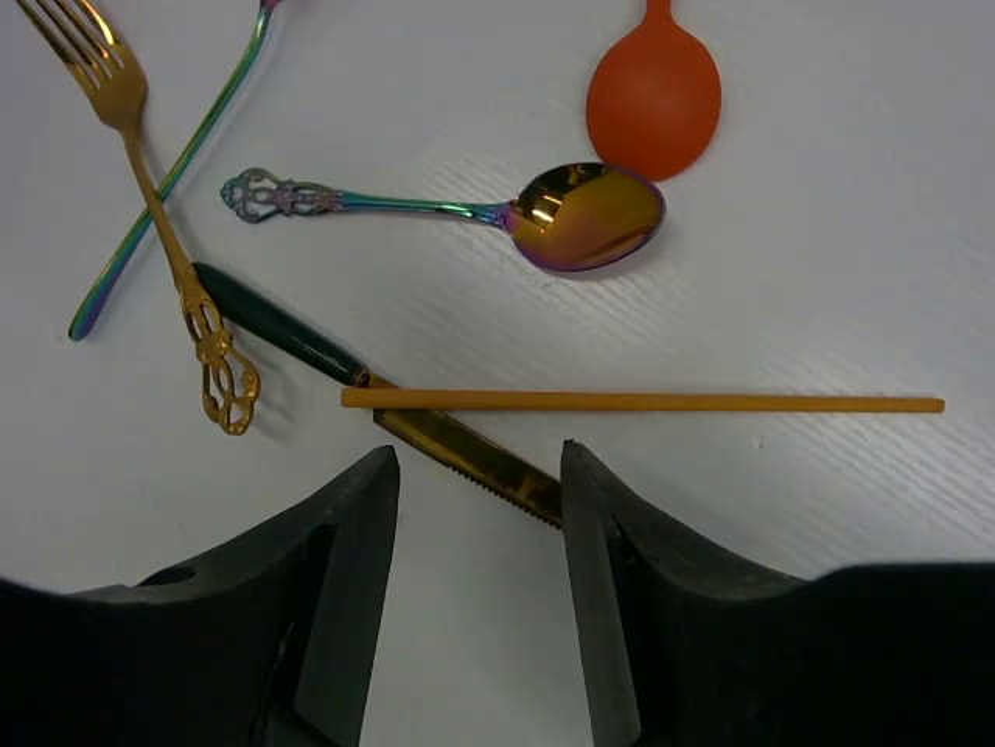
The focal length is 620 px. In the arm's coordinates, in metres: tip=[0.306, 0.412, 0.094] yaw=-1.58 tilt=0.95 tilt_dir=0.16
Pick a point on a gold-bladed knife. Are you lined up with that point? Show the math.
Gold-bladed knife: pixel (467, 448)
Going straight down, the gripper lands at: (528, 444)
Error right in the image ≈ -0.020 m
Error up in the image ≈ -0.001 m
Image right, in the arm's axes = (cos(yaw), sin(yaw)) = (cos(-1.58), sin(-1.58)) = (-0.009, -1.000)
Image up, in the arm's axes = (-sin(yaw), cos(yaw)) = (1.000, -0.009)
Move = error right × image right + error up × image up = -0.020 × (-0.009, -1.000) + (-0.001) × (1.000, -0.009) = (-0.001, 0.020) m
New position = tip + move = (0.306, 0.412) + (-0.001, 0.020) = (0.305, 0.432) m
Distance to move = √((-0.001)² + 0.020²) = 0.02002 m
Lined up (within 0.02 m)? 0.02002 ≥ 0.02, so no
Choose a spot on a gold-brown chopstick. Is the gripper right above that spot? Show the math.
Gold-brown chopstick: pixel (638, 402)
Going straight down, the gripper lands at: (528, 444)
Error right in the image ≈ 0.037 m
Error up in the image ≈ 0.013 m
Image right, in the arm's axes = (cos(yaw), sin(yaw)) = (cos(-1.58), sin(-1.58)) = (-0.009, -1.000)
Image up, in the arm's axes = (-sin(yaw), cos(yaw)) = (1.000, -0.009)
Move = error right × image right + error up × image up = 0.037 × (-0.009, -1.000) + 0.013 × (1.000, -0.009) = (0.013, -0.037) m
New position = tip + move = (0.306, 0.412) + (0.013, -0.037) = (0.319, 0.375) m
Distance to move = √(0.013² + (-0.037)²) = 0.039 m
Lined up (within 0.02 m)? 0.039 ≥ 0.02, so no
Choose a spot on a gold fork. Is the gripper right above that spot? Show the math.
Gold fork: pixel (112, 97)
Going straight down, the gripper lands at: (528, 444)
Error right in the image ≈ -0.164 m
Error up in the image ≈ 0.138 m
Image right, in the arm's axes = (cos(yaw), sin(yaw)) = (cos(-1.58), sin(-1.58)) = (-0.009, -1.000)
Image up, in the arm's axes = (-sin(yaw), cos(yaw)) = (1.000, -0.009)
Move = error right × image right + error up × image up = -0.164 × (-0.009, -1.000) + 0.138 × (1.000, -0.009) = (0.139, 0.163) m
New position = tip + move = (0.306, 0.412) + (0.139, 0.163) = (0.445, 0.575) m
Distance to move = √(0.139² + 0.163²) = 0.214 m
Lined up (within 0.02 m)? 0.214 ≥ 0.02, so no
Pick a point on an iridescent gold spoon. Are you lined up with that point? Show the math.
Iridescent gold spoon: pixel (583, 215)
Going straight down, the gripper lands at: (528, 444)
Error right in the image ≈ 0.022 m
Error up in the image ≈ 0.068 m
Image right, in the arm's axes = (cos(yaw), sin(yaw)) = (cos(-1.58), sin(-1.58)) = (-0.009, -1.000)
Image up, in the arm's axes = (-sin(yaw), cos(yaw)) = (1.000, -0.009)
Move = error right × image right + error up × image up = 0.022 × (-0.009, -1.000) + 0.068 × (1.000, -0.009) = (0.068, -0.023) m
New position = tip + move = (0.306, 0.412) + (0.068, -0.023) = (0.374, 0.389) m
Distance to move = √(0.068² + (-0.023)²) = 0.072 m
Lined up (within 0.02 m)? 0.072 ≥ 0.02, so no
